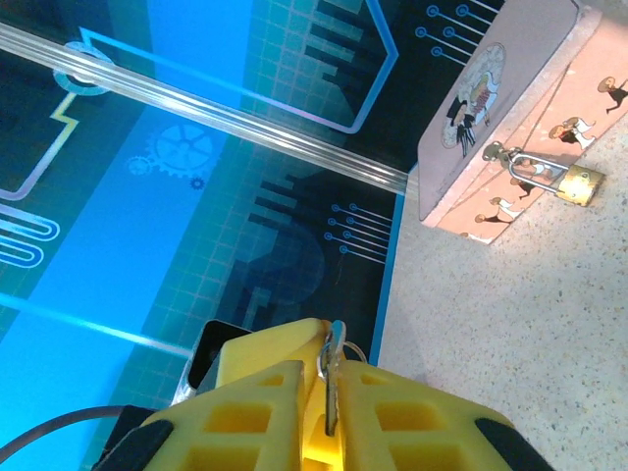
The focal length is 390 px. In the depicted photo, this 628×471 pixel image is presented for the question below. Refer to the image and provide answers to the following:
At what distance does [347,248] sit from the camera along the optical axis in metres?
0.83

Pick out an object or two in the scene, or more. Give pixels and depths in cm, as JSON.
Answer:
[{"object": "small brass padlock", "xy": [567, 183], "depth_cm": 32.4}]

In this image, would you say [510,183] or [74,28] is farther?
[74,28]

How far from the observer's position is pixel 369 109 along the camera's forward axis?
0.78 metres

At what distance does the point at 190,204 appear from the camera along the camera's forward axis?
0.78 metres

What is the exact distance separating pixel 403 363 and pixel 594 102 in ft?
1.32

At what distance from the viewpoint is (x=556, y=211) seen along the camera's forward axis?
35.7 centimetres

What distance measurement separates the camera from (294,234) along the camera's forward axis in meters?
0.81

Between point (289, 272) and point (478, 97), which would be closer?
point (478, 97)

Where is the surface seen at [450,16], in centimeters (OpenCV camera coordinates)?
(20.7, -34.1, 58.1)

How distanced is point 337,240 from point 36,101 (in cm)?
68.5

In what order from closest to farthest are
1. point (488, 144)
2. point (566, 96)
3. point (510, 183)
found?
point (566, 96) → point (488, 144) → point (510, 183)

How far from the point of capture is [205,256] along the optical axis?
0.74 meters

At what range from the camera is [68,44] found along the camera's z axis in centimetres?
81.9

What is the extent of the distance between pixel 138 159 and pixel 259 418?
828 millimetres

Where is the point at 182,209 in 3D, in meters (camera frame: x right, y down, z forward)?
(-0.268, -0.060, 0.772)

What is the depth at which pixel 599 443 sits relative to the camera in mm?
249

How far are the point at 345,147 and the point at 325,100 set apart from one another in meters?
0.14
